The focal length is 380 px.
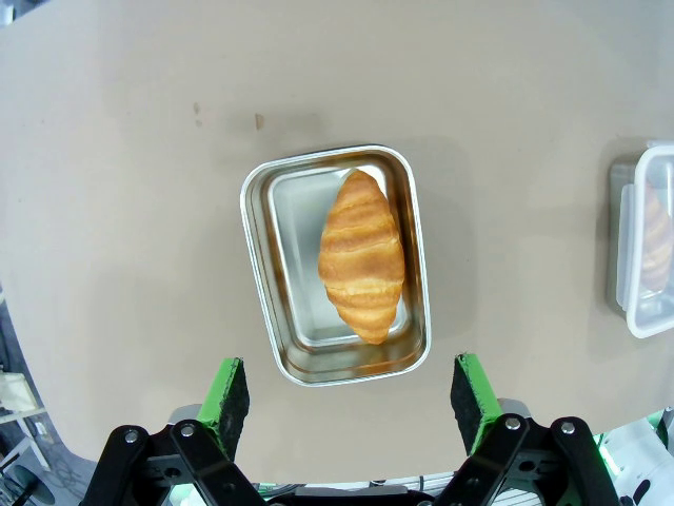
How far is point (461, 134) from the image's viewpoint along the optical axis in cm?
30.5

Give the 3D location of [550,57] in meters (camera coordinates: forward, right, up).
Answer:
(0.282, 0.199, 0.187)

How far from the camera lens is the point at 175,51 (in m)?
0.287

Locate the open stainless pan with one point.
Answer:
[262,274]

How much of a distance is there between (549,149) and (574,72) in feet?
0.281

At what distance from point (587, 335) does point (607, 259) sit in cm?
8.8

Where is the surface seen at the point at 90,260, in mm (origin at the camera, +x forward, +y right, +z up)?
(341, -257, -3)

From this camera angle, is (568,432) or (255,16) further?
(255,16)

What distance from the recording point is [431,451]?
0.398 meters

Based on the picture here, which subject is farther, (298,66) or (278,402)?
(278,402)

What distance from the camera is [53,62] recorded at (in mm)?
285

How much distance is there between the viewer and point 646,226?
28.2 centimetres

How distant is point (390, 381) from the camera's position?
370mm

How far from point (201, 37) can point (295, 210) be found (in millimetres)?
180

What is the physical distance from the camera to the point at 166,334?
1.183 ft

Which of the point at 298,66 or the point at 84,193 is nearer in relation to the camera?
the point at 298,66

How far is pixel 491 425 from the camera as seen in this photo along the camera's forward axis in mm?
94

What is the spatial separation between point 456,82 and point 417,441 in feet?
1.216
